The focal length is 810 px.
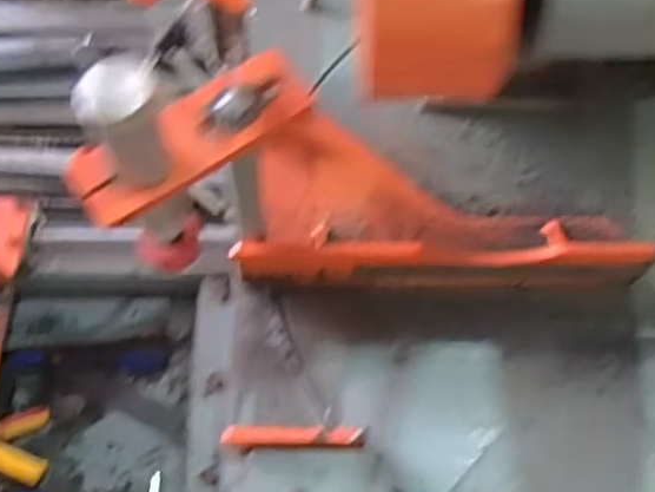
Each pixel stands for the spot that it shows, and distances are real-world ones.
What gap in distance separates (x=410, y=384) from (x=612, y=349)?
0.168m

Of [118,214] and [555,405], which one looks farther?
[555,405]

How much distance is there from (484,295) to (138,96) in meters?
0.390

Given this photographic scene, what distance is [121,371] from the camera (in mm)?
786

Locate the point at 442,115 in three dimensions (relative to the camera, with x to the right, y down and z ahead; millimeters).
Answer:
(109, -125, 763)

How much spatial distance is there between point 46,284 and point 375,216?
32.4cm

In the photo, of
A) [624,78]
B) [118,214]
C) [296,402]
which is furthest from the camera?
[624,78]

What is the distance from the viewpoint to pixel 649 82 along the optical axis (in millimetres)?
744

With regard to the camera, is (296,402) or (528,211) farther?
(528,211)

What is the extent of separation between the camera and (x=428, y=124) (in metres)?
0.760

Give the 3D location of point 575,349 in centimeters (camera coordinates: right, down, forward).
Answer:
(20.3, 8.4, 67.8)

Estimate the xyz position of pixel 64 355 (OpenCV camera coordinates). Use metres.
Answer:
(-0.246, 0.102, 0.758)

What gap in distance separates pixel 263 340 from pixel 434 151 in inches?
9.29

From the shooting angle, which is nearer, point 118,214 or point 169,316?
point 118,214

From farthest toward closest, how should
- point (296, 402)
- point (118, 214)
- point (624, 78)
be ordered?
point (624, 78) → point (296, 402) → point (118, 214)

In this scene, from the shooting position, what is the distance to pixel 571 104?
748 mm

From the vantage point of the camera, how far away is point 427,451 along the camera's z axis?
64.9 centimetres

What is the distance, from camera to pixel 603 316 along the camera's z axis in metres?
0.685

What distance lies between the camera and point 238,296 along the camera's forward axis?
0.693 meters

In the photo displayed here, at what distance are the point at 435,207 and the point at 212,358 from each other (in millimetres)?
239

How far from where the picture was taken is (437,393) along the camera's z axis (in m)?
0.668

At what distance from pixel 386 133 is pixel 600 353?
269 millimetres

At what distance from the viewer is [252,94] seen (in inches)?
19.08
